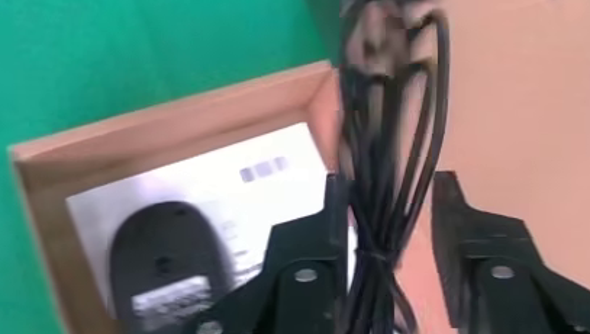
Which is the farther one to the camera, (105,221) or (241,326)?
(105,221)

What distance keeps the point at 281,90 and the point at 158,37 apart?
9.5 centimetres

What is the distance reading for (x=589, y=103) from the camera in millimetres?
429

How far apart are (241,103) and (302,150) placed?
58 millimetres

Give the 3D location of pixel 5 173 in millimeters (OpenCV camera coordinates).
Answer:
(-154, 4, 354)

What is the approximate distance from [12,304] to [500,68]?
1.070 feet

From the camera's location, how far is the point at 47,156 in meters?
0.325

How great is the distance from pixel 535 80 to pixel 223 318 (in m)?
0.379

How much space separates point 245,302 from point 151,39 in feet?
1.087

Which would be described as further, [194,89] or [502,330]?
[194,89]

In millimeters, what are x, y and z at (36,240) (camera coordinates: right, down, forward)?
(-123, 35, 315)

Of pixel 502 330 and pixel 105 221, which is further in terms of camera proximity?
pixel 105 221

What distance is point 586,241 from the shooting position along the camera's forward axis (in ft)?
1.245

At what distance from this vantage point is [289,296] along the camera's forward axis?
10.2 cm

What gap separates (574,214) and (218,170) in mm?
224

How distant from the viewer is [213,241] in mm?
354

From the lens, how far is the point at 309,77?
1.208ft

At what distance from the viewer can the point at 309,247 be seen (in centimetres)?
11.5

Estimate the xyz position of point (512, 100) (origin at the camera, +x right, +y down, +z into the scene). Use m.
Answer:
(0.145, -0.044, 0.411)

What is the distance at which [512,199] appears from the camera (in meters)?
0.382

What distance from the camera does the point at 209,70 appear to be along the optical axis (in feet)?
1.349
